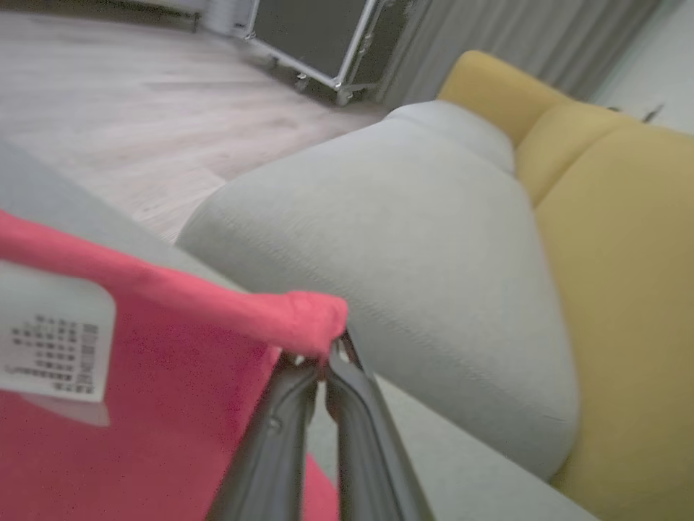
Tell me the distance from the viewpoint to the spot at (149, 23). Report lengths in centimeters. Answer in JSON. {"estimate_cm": 222.6}
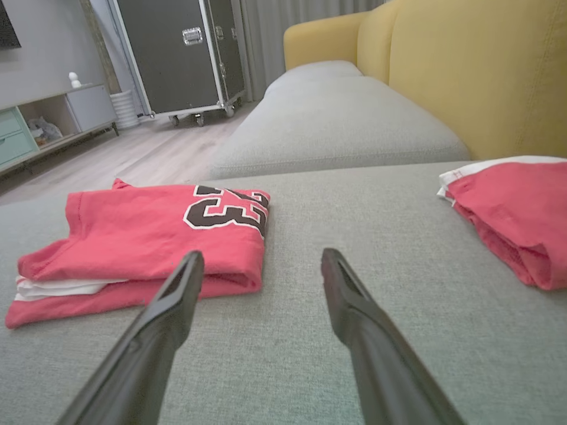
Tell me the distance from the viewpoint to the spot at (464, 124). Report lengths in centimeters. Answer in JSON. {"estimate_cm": 65.3}
